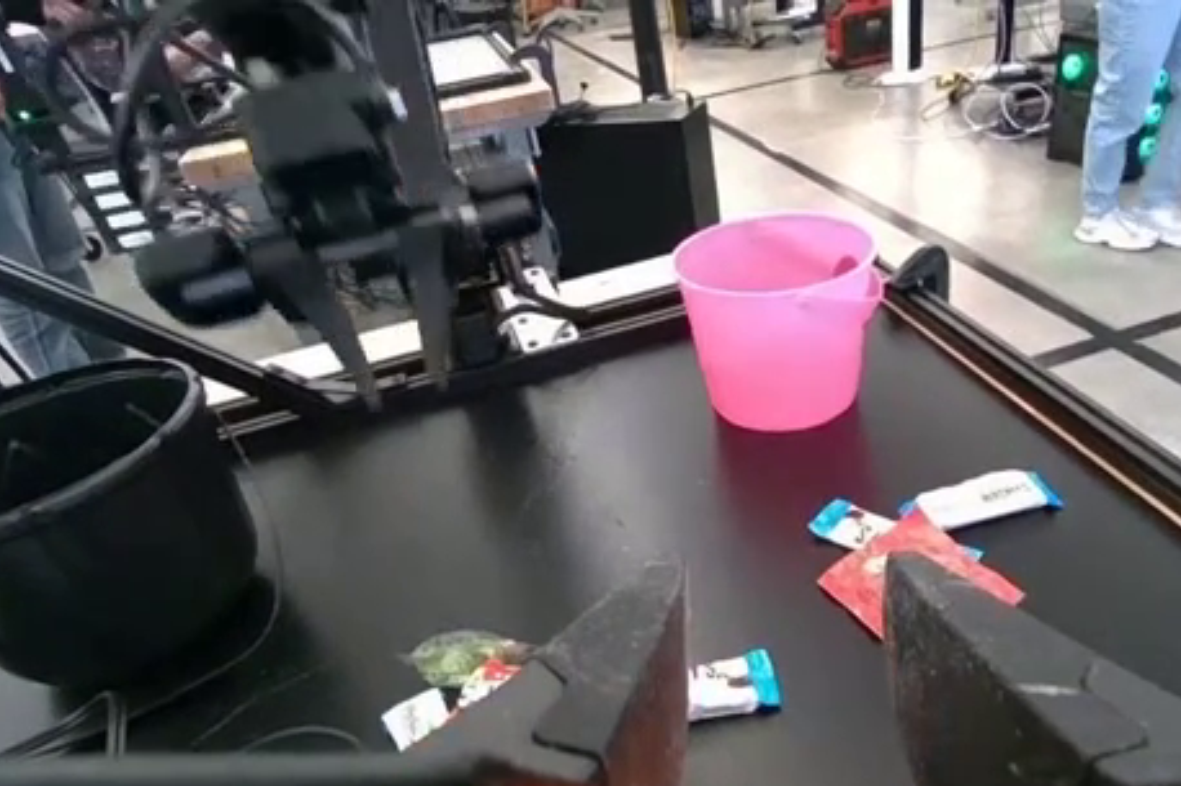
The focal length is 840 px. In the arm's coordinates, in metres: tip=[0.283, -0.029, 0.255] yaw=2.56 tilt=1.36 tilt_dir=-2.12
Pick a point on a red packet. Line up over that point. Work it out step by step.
Red packet: pixel (852, 581)
Where the gripper would land: below the image
Gap right in the image ≈ 0.036 m
Gap up in the image ≈ 0.275 m
Image right, in the arm's axes = (cos(yaw), sin(yaw)) = (cos(2.56), sin(2.56)) = (-0.836, 0.549)
Image up, in the arm's axes = (-sin(yaw), cos(yaw)) = (-0.549, -0.836)
Move = gap right · image right + gap up · image up = 0.036 · (-0.836, 0.549) + 0.275 · (-0.549, -0.836) = (-0.181, -0.210) m
Goal = tip + move = (0.283, -0.029) + (-0.181, -0.210) = (0.102, -0.239) m
Distance to move = √((-0.181)² + (-0.210)²) = 0.277 m
Already lined up (within 0.02 m)? 0.277 ≥ 0.02, so no
